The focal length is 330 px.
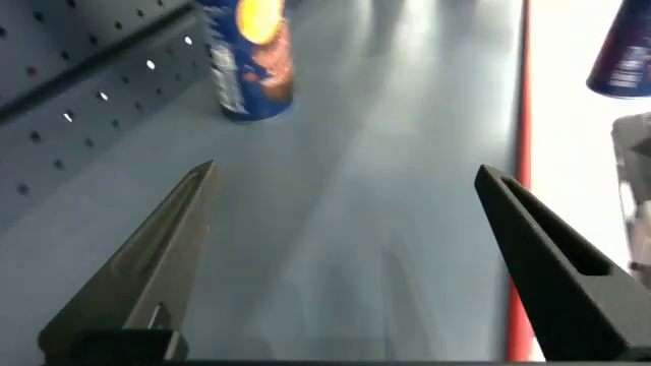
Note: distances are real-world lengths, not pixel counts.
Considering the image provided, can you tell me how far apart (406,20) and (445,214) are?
32.7 centimetres

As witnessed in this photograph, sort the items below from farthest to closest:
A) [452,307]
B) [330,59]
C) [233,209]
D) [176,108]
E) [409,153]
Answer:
[330,59]
[176,108]
[409,153]
[233,209]
[452,307]

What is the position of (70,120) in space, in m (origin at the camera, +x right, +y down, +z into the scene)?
(-0.170, -0.048, 0.224)

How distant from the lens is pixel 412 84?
32.3 centimetres

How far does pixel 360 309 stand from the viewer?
17.4cm

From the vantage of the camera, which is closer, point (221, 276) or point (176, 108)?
point (221, 276)

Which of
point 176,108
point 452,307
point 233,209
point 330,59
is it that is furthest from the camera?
point 330,59

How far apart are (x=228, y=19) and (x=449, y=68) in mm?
231

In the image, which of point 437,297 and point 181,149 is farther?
point 181,149

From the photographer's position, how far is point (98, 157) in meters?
0.24

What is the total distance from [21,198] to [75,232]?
0.114 feet

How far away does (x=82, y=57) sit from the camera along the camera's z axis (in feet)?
0.74

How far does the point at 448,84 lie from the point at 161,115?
0.26 meters

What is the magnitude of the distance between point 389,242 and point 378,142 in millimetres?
94

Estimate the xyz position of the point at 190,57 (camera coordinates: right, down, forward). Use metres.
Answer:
(-0.122, -0.122, 0.303)

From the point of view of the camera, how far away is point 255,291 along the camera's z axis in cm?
18.4

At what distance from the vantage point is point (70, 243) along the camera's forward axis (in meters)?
0.21

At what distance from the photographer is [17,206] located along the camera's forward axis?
20.3 centimetres

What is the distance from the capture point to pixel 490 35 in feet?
1.30

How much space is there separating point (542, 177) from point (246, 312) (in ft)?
0.73

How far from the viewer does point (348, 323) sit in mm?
170

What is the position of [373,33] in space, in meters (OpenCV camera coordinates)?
(0.059, -0.195, 0.410)

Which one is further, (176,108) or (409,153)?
(176,108)
